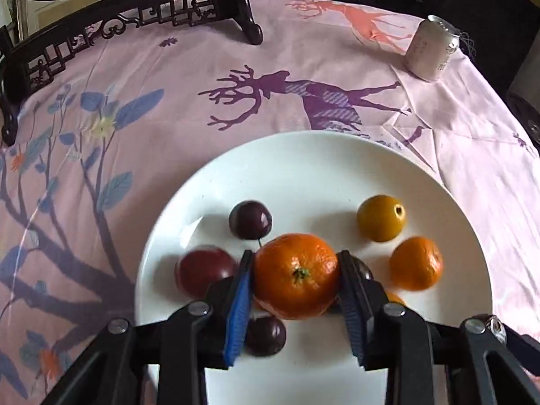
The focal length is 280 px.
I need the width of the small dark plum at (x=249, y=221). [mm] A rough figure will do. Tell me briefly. Close to 28mm.
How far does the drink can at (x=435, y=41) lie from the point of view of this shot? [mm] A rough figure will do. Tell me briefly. Maybe 300mm.
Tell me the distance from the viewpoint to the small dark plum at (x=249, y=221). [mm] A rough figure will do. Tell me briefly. Approximately 173mm.
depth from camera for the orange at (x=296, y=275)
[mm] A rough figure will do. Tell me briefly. 108mm, roughly.
